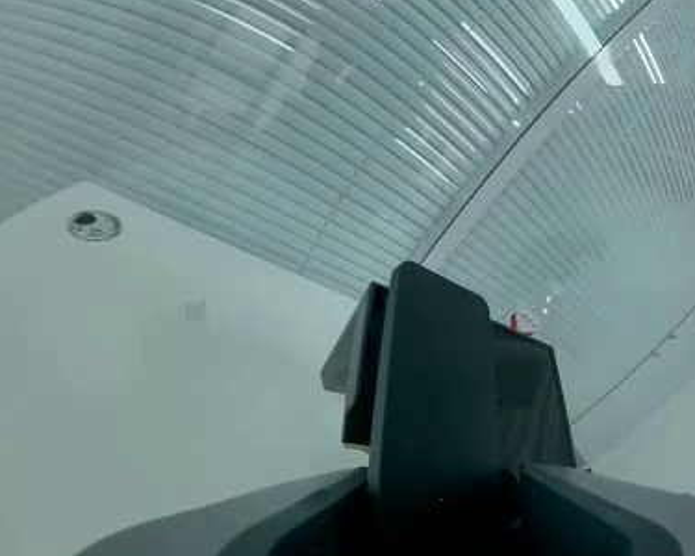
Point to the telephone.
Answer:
(443, 454)

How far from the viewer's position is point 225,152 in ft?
1.324

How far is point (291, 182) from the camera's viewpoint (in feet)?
1.412

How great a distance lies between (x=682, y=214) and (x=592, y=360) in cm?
54.5

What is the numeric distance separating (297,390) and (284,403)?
2.3cm

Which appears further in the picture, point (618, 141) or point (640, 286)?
point (640, 286)

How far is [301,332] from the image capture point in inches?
13.75

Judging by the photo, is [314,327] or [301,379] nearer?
[301,379]

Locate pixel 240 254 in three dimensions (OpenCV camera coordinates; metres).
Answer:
(-0.153, -0.035, 0.418)

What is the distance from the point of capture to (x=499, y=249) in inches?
19.02

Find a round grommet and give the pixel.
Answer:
(93, 227)

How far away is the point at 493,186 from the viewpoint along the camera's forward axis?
15.37 inches

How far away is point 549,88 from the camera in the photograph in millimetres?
344

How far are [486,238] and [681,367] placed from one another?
1547 millimetres

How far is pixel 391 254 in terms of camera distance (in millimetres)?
491

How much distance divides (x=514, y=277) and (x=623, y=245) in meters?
0.323

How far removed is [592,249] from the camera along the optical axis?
18.73 inches

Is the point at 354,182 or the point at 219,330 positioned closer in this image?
the point at 219,330

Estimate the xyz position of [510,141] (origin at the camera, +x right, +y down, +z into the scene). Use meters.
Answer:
(0.235, -0.226, 0.377)
